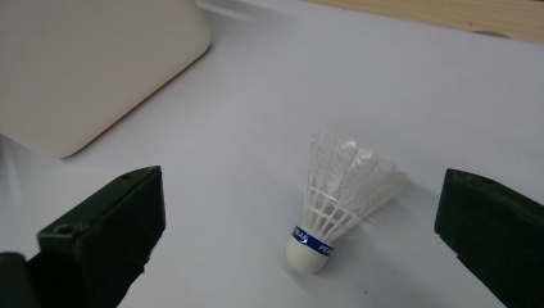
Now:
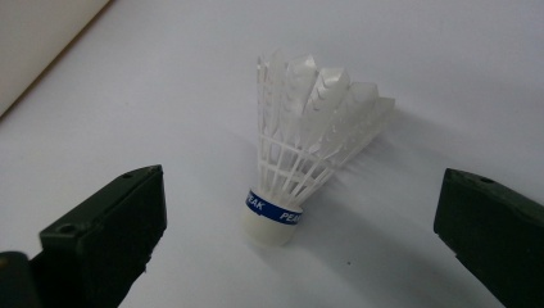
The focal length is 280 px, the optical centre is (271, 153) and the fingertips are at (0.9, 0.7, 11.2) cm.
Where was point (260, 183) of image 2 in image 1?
[305, 222]
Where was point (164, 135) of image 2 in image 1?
[222, 177]
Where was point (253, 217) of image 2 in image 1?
[298, 246]
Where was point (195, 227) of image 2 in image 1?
[243, 254]
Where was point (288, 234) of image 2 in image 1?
[322, 263]
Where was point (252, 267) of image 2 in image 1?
[288, 289]
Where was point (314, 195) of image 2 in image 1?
[343, 237]
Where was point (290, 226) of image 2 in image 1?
[324, 256]
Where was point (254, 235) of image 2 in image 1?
[297, 260]
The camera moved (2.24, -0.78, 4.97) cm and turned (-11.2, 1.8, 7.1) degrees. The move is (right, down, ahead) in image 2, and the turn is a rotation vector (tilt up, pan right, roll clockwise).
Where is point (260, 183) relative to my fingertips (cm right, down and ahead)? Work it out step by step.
Same point in image 1: (305, 222)
Lens distortion: small
Corrected for the turn = (305, 222) rotated by (11.2, -1.8, -7.1) degrees = (300, 162)
Shift in x = 300 − 260 = 40 px
Pixels from centre = 300 − 271 = 29 px
Depth = (focal length × move right − pixels from centre × move ahead) / shift = (280 × 2.24 − 29 × 4.97) / 40 = (627.2 − 144.13) / 40 = 483.07 / 40 = 12.1 cm
Right of the camera = (x − centre x) × depth / focal length = (260 − 271) × 12.1 / 280 = -0.5 cm
Down from the camera = (y − centre y) × depth / focal length = (183 − 153) × 12.1 / 280 = 1.3 cm
From the fingertips = (right, down, depth) − fingertips = (-0.5, 1.3, 12.1) − (0.9, 0.7, 11.2) = (-1.4, 0.6, 0.9) cm
Is that point where the fingertips would close? maybe
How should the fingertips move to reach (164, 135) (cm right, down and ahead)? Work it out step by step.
Same point in image 1: (222, 177)
Lens distortion: small
Corrected for the turn = (222, 177) rotated by (11.2, -1.8, -7.1) degrees = (213, 129)
Shift in x = 213 − 164 = 49 px
Pixels from centre = 213 − 271 = -58 px
Depth = (focal length × move right − pixels from centre × move ahead) / shift = (280 × 2.24 − (-58) × 4.97) / 49 = (627.2 − (-288.26)) / 49 = 915.46 / 49 = 18.7 cm
Right of the camera = (x − centre x) × depth / focal length = (164 − 271) × 18.7 / 280 = -7.1 cm
Down from the camera = (y − centre y) × depth / focal length = (135 − 153) × 18.7 / 280 = -1.2 cm
From the fingertips = (right, down, depth) − fingertips = (-7.1, -1.2, 18.7) − (0.9, 0.7, 11.2) = (-8.0, -1.9, 7.5) cm
Is that point where the fingertips would close? no
